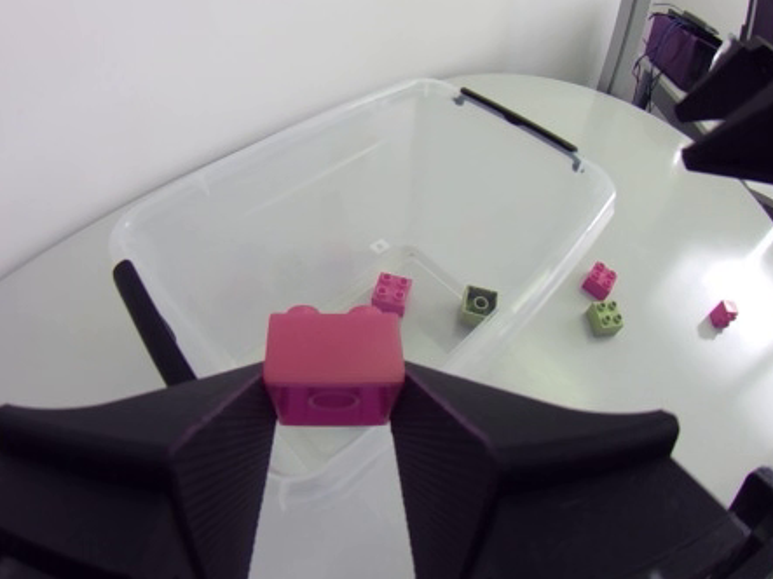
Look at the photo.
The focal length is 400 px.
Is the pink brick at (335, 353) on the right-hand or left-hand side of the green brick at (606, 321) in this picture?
left

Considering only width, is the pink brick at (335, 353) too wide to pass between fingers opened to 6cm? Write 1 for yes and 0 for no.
0

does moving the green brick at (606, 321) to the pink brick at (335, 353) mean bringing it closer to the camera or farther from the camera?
closer

